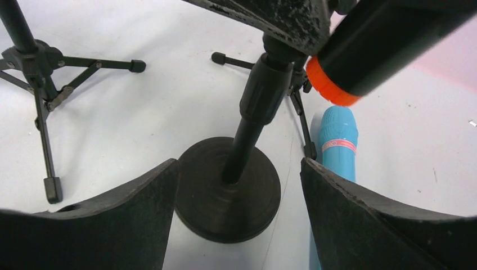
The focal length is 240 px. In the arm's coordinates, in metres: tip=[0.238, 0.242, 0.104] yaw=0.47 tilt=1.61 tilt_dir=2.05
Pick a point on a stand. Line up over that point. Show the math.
Stand: at (256, 112)
Going straight down, the gripper lands at: (221, 220)
Gap right in the picture ≈ 0.006 m
Gap up in the picture ≈ 0.026 m
Picture right, in the arm's axes = (cos(yaw), sin(yaw)) = (cos(0.47), sin(0.47)) = (0.892, 0.453)
Picture up, in the arm's axes = (-sin(yaw), cos(yaw)) = (-0.453, 0.892)
Move = gap right × picture right + gap up × picture up = 0.006 × (0.892, 0.453) + 0.026 × (-0.453, 0.892) = (-0.006, 0.026) m
New position = tip + move = (0.238, 0.242) + (-0.006, 0.026) = (0.232, 0.268) m
Length of the move = √((-0.006)² + 0.026²) = 0.027 m
Lined up before the move (within 0.02 m)? 0.027 ≥ 0.02, so no
